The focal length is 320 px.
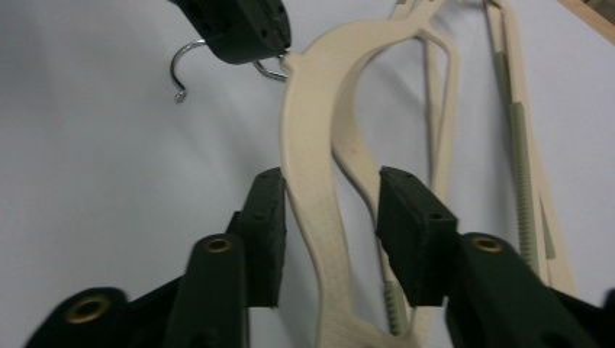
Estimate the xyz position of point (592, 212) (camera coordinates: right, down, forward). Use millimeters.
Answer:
(154, 21, 169)

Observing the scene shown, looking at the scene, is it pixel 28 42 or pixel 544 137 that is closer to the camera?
pixel 28 42

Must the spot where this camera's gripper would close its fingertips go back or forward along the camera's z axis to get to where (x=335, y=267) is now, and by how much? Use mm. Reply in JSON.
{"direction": "back", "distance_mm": 21}

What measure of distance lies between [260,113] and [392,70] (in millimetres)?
93

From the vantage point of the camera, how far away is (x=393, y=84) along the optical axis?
0.193 metres

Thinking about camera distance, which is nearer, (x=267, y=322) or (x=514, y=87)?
(x=267, y=322)

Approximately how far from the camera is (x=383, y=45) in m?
0.142

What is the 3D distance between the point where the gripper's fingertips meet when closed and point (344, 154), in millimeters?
48

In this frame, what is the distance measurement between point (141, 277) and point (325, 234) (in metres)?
0.074

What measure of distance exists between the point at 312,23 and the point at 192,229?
0.156 m

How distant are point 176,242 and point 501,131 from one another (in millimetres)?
188

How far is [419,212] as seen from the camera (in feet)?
0.241

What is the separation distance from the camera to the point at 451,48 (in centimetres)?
22.2

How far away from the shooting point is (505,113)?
19.7 cm

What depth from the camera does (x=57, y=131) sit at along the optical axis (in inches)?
5.54

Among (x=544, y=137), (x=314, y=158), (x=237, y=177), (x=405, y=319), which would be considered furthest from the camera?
(x=544, y=137)

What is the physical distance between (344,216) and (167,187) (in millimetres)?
79

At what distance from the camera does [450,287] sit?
0.071m

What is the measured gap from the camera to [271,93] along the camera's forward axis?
0.173 meters

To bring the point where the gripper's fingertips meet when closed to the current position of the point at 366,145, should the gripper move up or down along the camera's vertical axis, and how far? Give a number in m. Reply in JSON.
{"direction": "up", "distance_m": 0.021}

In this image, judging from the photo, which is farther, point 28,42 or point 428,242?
point 28,42

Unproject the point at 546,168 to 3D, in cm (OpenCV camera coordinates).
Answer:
(13.7, -0.3, 18.0)

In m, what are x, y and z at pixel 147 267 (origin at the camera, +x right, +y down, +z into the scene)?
(-0.060, 0.036, 0.119)

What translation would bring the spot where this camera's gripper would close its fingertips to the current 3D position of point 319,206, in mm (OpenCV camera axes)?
(-5, 3, -20)

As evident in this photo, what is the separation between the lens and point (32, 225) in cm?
11.9

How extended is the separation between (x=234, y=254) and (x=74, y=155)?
4.51 inches

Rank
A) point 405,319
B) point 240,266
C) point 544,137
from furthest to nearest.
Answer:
point 544,137 > point 405,319 > point 240,266
